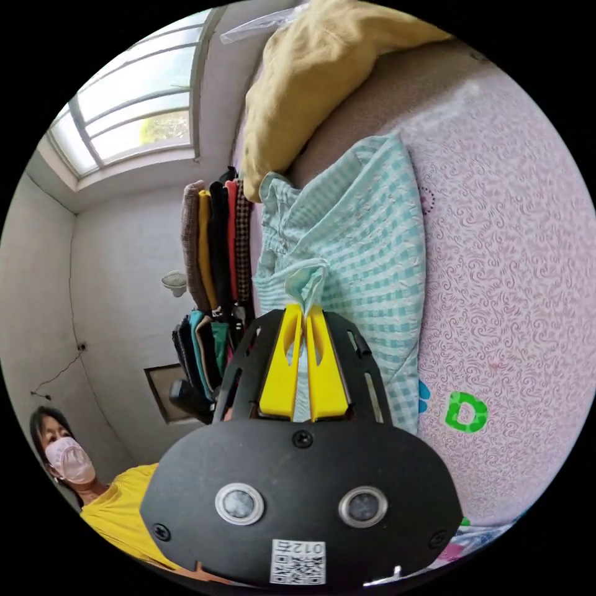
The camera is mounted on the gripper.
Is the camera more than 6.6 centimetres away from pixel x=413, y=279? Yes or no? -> yes
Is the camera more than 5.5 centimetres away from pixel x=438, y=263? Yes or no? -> yes
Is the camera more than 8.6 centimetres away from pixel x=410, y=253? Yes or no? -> yes
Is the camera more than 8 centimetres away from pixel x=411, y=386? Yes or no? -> yes
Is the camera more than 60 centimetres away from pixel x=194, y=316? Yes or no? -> yes
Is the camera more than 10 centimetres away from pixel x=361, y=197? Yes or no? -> yes
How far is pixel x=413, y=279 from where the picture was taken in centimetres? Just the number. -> 13.6
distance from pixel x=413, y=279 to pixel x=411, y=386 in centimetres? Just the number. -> 11.1
